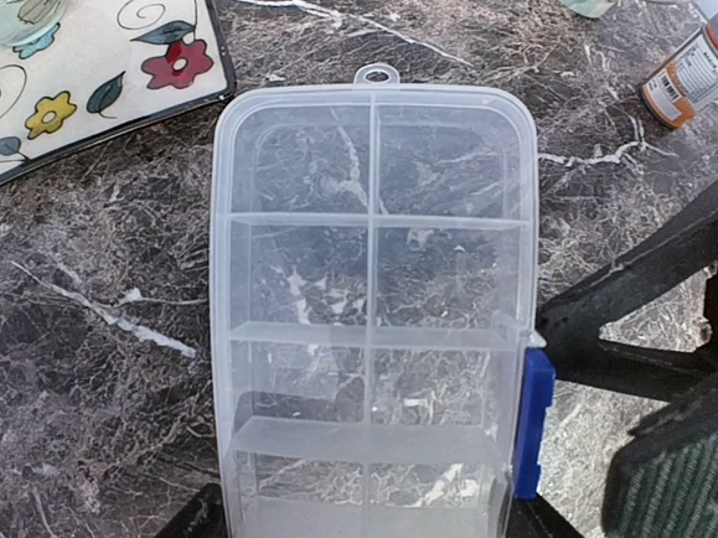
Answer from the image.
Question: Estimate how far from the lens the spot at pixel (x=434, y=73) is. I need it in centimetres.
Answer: 24.6 cm

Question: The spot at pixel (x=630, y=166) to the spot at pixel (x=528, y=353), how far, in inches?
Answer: 10.4 in

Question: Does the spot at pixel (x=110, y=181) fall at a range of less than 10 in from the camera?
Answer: yep

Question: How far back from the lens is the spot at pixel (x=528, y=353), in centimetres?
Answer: 7.6 cm

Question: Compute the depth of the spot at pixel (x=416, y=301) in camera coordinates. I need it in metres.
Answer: 0.083 m

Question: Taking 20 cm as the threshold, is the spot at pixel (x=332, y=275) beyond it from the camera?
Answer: nope

